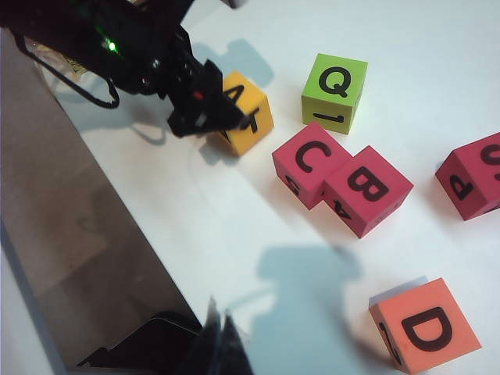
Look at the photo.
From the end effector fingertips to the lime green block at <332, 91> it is 283 mm.
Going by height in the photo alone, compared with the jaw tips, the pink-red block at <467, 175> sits higher.
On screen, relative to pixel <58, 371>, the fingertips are higher.
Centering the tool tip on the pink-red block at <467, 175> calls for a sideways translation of 177 mm to the right.
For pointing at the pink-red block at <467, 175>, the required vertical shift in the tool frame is down.
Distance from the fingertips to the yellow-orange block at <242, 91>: 284 mm.
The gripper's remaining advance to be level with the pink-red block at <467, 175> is 192 mm.
